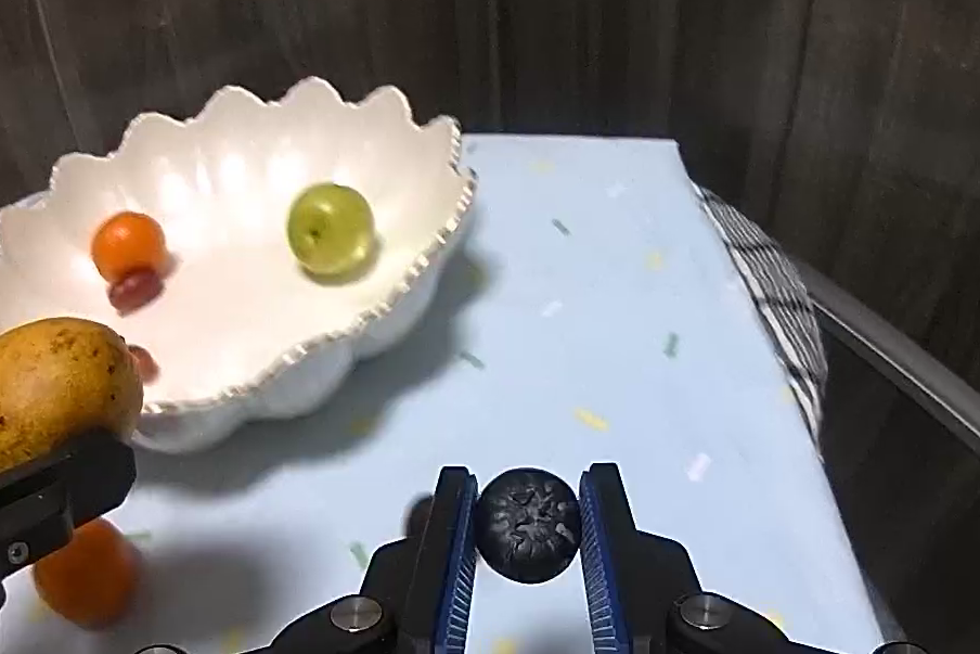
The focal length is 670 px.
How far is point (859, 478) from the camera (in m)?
0.45
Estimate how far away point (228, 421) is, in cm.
23.5
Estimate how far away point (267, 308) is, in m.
0.34
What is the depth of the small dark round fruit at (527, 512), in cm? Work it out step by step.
Actual size ≈ 2.0 cm
Endpoints: (527, 467), (527, 584)
Size in the image = 584 − 467 = 117 px
Distance from the camera = focal length × actual size ÷ size in the image = 670 × 2.0 ÷ 117 = 11.5 cm
